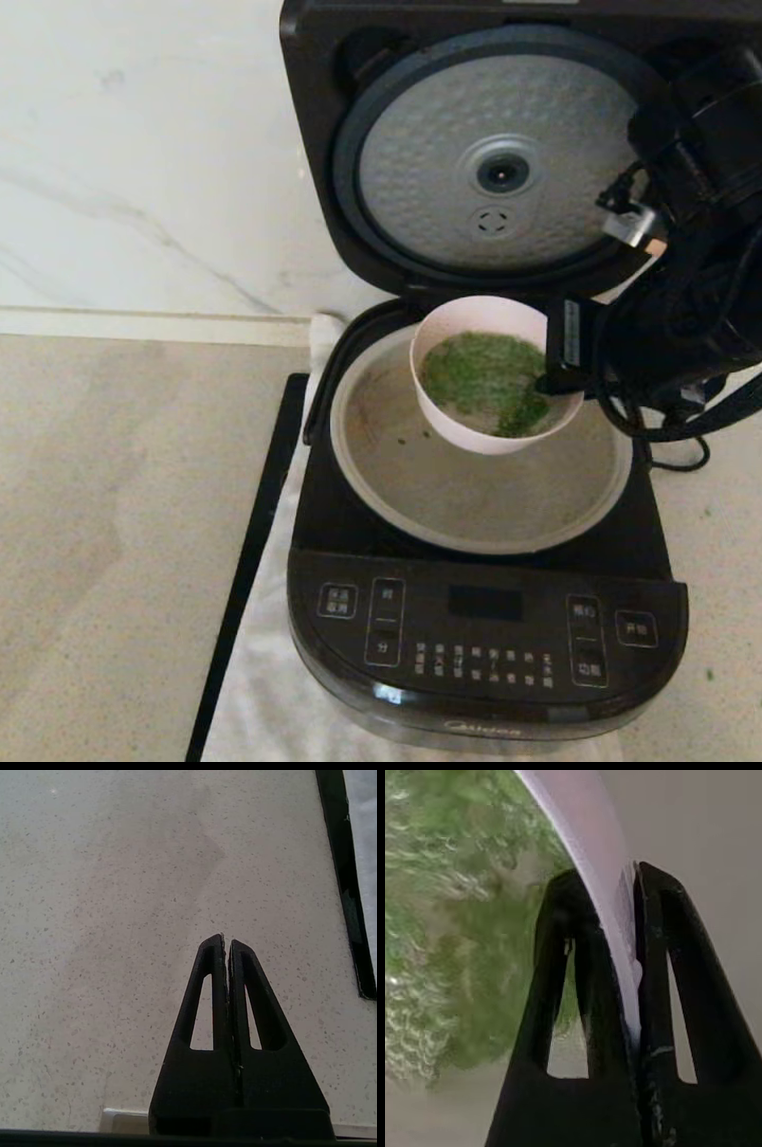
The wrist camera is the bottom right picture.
[INFO] range the surface at 753,881 to the surface at 650,798: 5.3 cm
[INFO] range the surface at 665,803 to the surface at 732,773: 2.9 cm
[INFO] range the surface at 640,777 to the surface at 701,836: 3.5 cm
[INFO] range to the surface at 732,773: 25.1 cm
